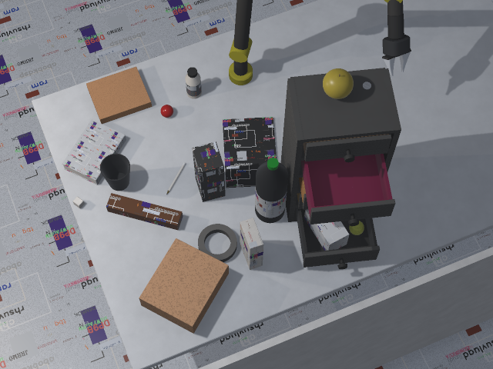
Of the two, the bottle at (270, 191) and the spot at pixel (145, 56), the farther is the spot at pixel (145, 56).
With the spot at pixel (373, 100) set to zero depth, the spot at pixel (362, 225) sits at 0.36 m.
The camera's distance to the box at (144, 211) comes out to 2.70 m.
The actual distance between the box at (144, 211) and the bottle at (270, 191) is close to 0.41 m.
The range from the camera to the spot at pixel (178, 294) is 2.56 m.
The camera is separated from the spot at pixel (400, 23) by 2.62 m.
